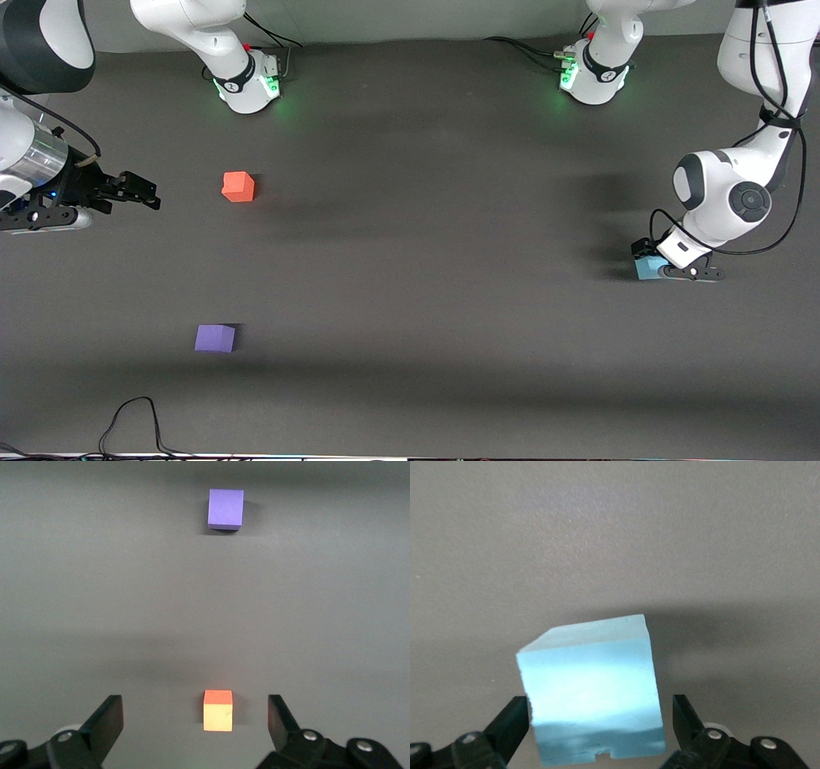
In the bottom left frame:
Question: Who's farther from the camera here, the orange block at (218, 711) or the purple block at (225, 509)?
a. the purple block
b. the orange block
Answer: b.

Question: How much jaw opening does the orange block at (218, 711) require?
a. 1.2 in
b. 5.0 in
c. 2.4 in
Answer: c.

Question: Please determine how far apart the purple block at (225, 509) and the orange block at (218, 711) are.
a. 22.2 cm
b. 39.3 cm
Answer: b.

